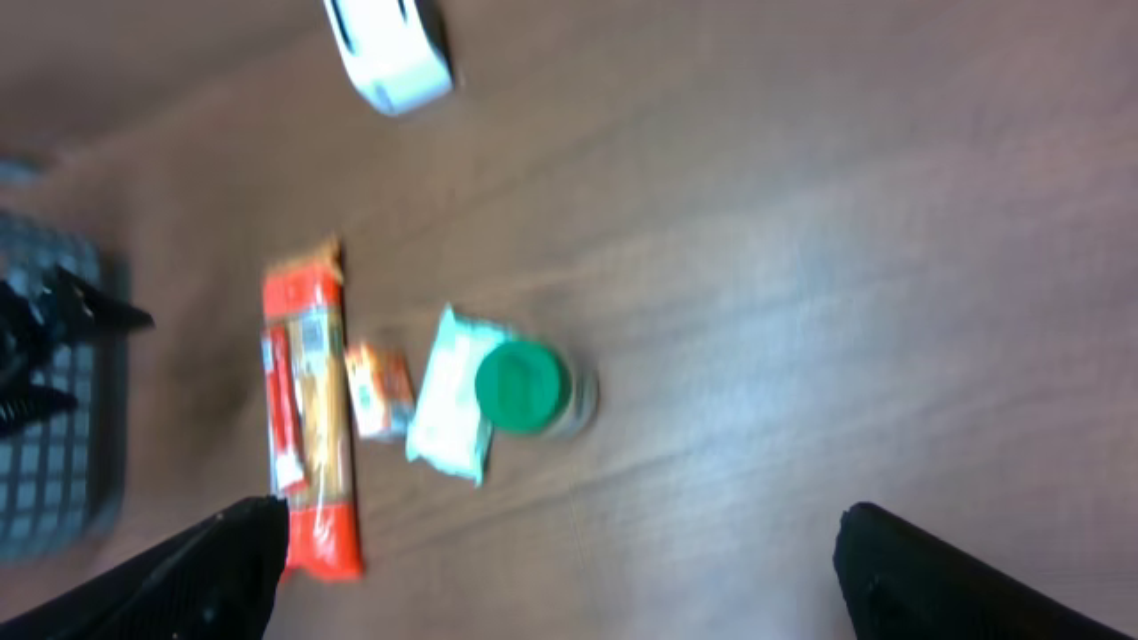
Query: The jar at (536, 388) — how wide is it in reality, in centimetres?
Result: roughly 6.1 centimetres
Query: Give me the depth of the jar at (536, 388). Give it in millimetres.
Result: 390 millimetres or so.
